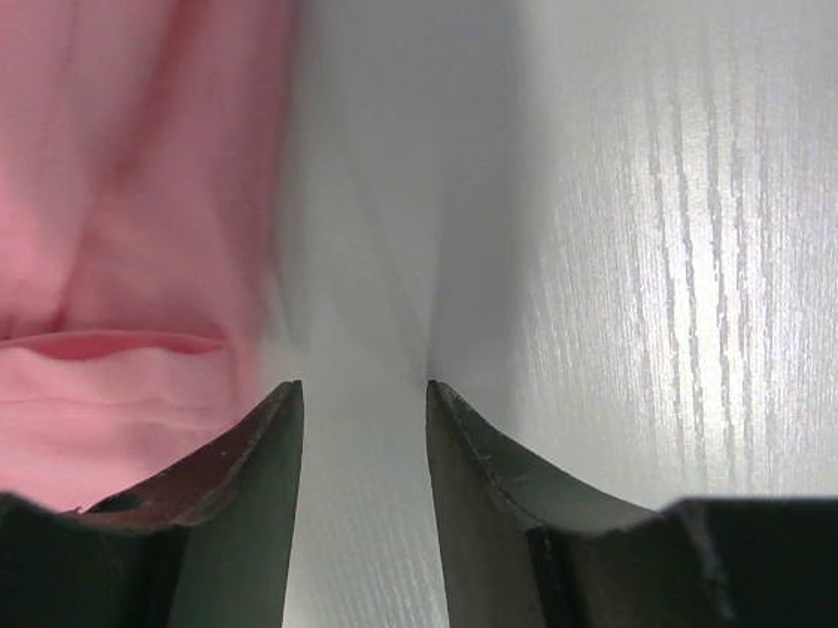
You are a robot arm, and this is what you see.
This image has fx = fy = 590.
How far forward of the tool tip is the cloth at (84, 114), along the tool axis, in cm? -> about 4.8 cm
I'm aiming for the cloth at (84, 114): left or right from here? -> left
